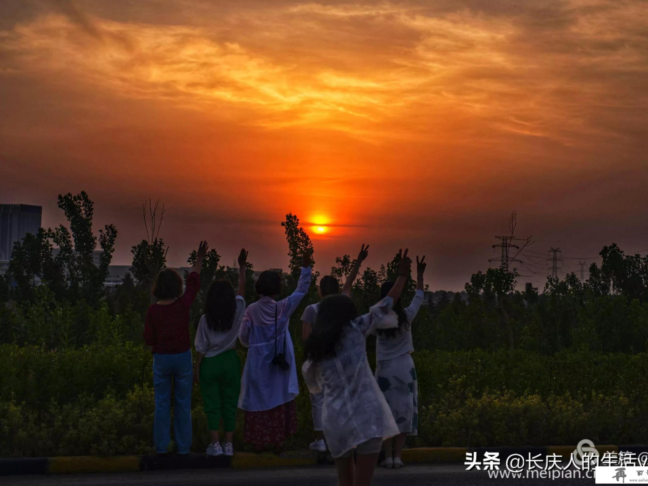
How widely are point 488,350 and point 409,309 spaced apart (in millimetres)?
13625

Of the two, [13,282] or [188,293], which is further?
[13,282]

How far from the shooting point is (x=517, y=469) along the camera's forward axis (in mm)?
9234

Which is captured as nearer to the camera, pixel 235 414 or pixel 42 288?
pixel 235 414

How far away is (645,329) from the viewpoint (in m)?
22.4

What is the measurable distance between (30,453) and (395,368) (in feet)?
14.2

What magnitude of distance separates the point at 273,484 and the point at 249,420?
37.7 inches

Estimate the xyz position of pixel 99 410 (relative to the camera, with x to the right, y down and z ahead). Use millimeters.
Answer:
(-2862, 2133, 10115)

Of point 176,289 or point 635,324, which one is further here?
point 635,324

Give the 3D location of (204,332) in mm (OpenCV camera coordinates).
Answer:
(-1333, 999, 8870)

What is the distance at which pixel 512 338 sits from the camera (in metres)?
22.9

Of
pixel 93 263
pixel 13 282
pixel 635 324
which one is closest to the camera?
pixel 635 324

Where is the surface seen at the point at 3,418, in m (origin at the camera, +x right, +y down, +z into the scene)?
(-4.08, 2.24, 10.12)

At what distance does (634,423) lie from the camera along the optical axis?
1061 centimetres

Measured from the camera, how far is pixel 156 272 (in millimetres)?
25981

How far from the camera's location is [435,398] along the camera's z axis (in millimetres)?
12389

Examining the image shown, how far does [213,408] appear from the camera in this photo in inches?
349

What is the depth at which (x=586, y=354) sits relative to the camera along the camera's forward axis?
732 inches

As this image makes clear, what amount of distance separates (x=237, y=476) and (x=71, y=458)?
74.9 inches

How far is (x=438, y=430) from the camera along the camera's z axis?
1002cm

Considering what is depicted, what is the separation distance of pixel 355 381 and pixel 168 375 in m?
3.61

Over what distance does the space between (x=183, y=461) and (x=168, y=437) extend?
12.7 inches

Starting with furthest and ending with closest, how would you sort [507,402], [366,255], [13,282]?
[13,282], [507,402], [366,255]
